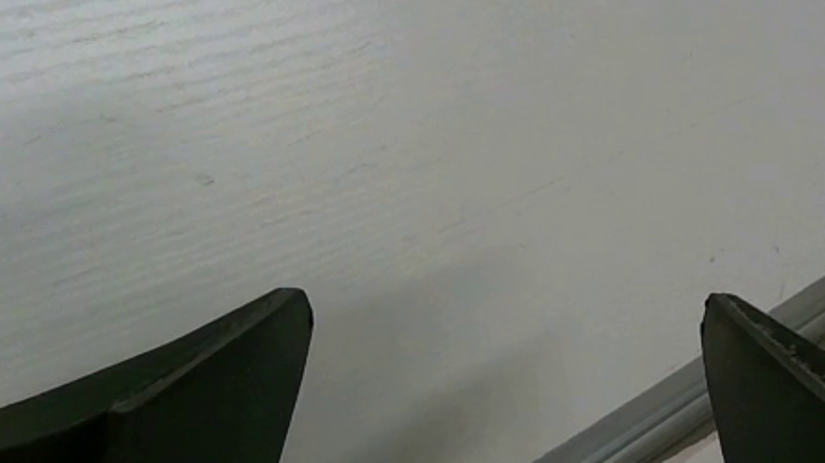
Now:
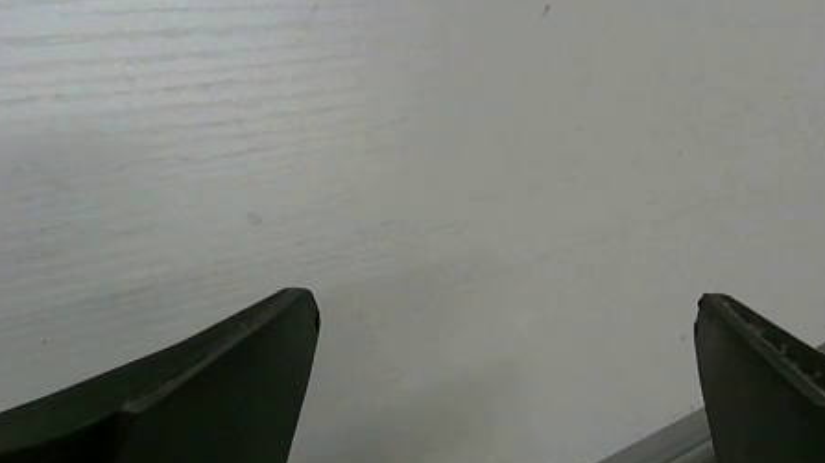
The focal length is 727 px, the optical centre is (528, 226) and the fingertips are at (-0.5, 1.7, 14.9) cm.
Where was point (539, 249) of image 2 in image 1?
[541, 178]
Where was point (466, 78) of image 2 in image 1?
out of view
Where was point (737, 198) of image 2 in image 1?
[760, 97]
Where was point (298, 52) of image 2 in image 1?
out of view
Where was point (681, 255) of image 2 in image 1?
[702, 167]
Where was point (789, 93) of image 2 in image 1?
out of view
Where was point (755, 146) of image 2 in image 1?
[777, 36]
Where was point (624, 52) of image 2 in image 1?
out of view
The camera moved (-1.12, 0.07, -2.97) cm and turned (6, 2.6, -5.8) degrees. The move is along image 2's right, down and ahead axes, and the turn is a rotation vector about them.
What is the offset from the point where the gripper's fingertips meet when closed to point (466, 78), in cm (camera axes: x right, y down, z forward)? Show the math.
In image 1: out of view, so can't triangulate
Estimated depth ≈ 25.5 cm
Right of the camera = (x − centre x) × depth / focal length = (466 − 528) × 25.5 / 727 = -2.2 cm
Down from the camera = (y − centre y) × depth / focal length = (78 − 226) × 25.5 / 727 = -5.2 cm
Offset = (right, down, depth) − fingertips = (-2.2, -5.2, 25.5) − (-0.5, 1.7, 14.9) = (-1.7, -6.9, 10.6) cm
Is that point where the fingertips would close? no
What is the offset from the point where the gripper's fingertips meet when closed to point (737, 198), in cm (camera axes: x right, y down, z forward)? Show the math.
In image 1: (760, 97)
Lens distortion: small
With the camera's turn undone = (760, 97) rotated by (-6, -2.6, 5.8) degrees = (730, 197)
Disparity in x = 730 − 737 = -7 px, too small to triangulate
Estimated depth ≈ 33.6 cm
Right of the camera = (x − centre x) × depth / focal length = (737 − 528) × 33.6 / 727 = 9.7 cm
Down from the camera = (y − centre y) × depth / focal length = (198 − 226) × 33.6 / 727 = -1.3 cm
Offset = (right, down, depth) − fingertips = (9.7, -1.3, 33.6) − (-0.5, 1.7, 14.9) = (10.2, -3.0, 18.7) cm
Is that point where the fingertips would close? no
